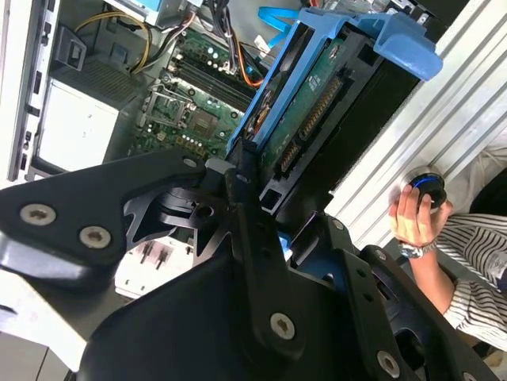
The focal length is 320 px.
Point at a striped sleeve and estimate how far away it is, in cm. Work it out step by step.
Position in the image: (478, 309)
Edges: (473, 335), (493, 291)
Span in pixels = sqrt((493 - 473)**2 + (335 - 291)**2) = 48 px
Physical span ~ 11.6 cm
Depth = focal length * physical span / span in pixels = 320 * 11.6 / 48 = 77.3 cm
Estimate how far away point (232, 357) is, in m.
0.06
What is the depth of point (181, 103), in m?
0.49
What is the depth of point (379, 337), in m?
0.07
